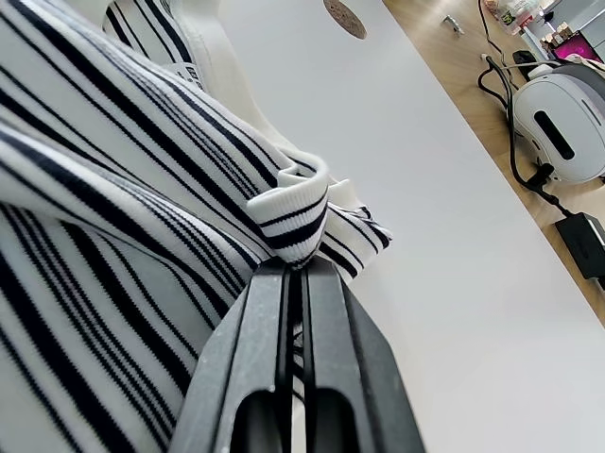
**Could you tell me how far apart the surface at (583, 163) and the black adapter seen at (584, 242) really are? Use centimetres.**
12.0 cm

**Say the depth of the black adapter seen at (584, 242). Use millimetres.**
342 mm

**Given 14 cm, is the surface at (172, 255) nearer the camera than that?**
yes

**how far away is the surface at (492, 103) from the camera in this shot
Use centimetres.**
43.9 cm

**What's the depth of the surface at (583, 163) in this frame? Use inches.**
15.0 in

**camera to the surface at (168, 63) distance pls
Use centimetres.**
12.6 cm

